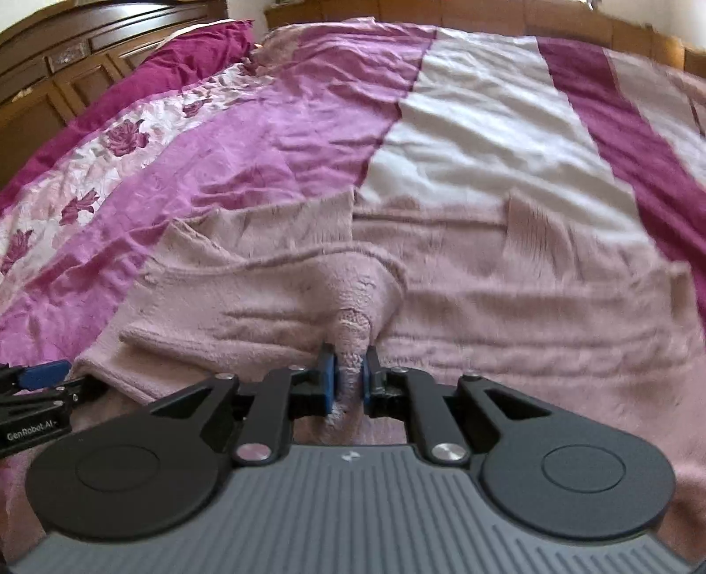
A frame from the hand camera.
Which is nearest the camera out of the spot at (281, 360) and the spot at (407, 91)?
Checking the spot at (281, 360) against the spot at (407, 91), the one with less depth is the spot at (281, 360).
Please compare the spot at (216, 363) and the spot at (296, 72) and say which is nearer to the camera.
Looking at the spot at (216, 363) and the spot at (296, 72), the camera sits closer to the spot at (216, 363).
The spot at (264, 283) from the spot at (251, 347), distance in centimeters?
The distance separating the spot at (264, 283) and the spot at (251, 347) is roughly 4.7 centimeters.
